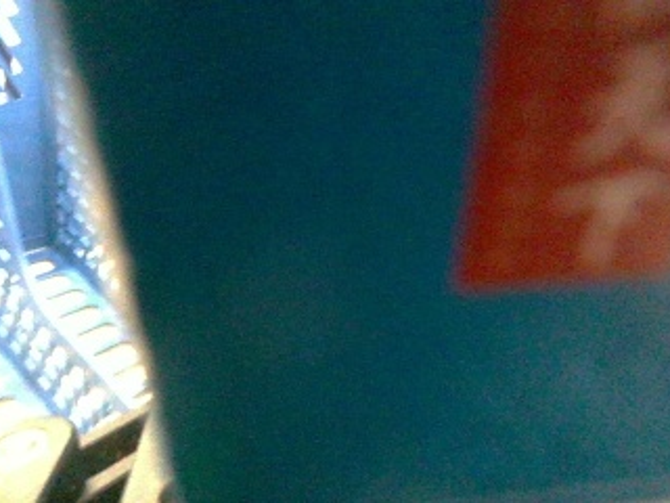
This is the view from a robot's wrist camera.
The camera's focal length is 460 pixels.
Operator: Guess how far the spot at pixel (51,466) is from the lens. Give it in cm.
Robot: 6.0 centimetres
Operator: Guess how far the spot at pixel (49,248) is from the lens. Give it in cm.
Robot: 39.6 centimetres
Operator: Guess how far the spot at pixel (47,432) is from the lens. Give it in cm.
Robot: 6.5 centimetres
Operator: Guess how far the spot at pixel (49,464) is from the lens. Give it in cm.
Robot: 6.0 centimetres
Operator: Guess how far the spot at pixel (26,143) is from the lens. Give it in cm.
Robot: 34.1 centimetres
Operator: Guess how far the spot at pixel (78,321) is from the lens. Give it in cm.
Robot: 34.3 centimetres
